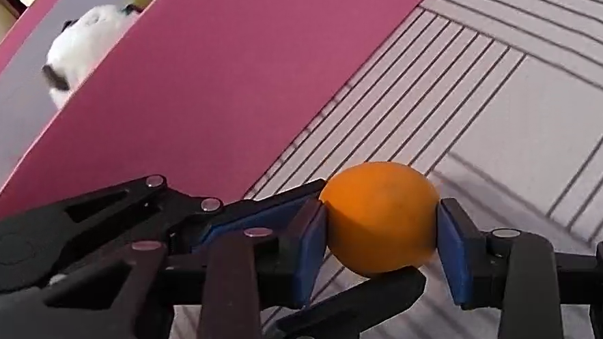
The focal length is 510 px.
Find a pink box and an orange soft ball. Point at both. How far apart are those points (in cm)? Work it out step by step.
Pink box: pixel (258, 24), depth ≈ 22.8 cm
Orange soft ball: pixel (380, 206), depth ≈ 14.1 cm
Difference in the image plane ≈ 8.5 cm
Depth difference = 22.8 - 14.1 = 8.7 cm
Distance = √(difference in the image plane² + depth difference²) = √(8.5² + 8.7²) = 12.2 cm
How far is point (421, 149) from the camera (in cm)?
23.2
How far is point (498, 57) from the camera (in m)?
0.24
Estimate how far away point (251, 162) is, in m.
0.26
